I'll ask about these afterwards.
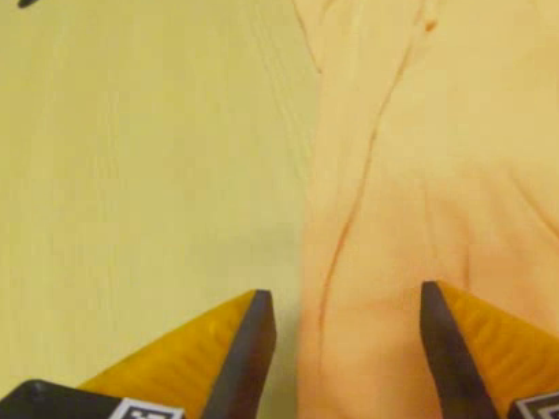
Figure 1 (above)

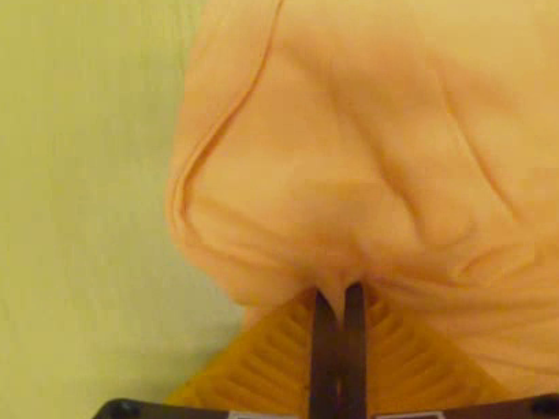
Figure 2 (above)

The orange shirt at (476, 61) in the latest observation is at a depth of 6.0in.
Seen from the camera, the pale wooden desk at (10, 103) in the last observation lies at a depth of 7.2in.
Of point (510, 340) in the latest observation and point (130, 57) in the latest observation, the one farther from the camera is point (130, 57) in the latest observation.
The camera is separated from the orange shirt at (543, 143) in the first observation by 7.6in.
